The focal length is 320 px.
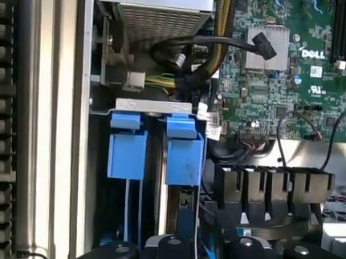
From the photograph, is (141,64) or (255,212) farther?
(141,64)

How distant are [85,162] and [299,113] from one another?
25.2 cm

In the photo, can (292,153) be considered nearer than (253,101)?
No

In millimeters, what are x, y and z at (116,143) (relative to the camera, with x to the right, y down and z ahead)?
(-33, 8, 186)

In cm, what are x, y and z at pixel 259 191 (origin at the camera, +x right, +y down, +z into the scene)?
(7.4, 5.2, 26.6)

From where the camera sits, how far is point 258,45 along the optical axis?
25.6cm

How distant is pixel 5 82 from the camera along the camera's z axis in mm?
301

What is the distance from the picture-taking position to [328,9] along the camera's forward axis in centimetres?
33.2

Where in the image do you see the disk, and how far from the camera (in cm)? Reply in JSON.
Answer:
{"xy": [185, 159], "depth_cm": 19.0}

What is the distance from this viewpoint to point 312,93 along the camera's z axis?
0.341 m

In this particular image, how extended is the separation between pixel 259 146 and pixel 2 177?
10.29 inches

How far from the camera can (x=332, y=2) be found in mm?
331

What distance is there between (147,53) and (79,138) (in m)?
0.180

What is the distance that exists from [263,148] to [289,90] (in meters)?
0.070

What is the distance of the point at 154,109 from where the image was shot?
0.185m

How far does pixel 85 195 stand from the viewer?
17.5 cm

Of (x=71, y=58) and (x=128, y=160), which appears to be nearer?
(x=128, y=160)

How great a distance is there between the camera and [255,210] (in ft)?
0.861
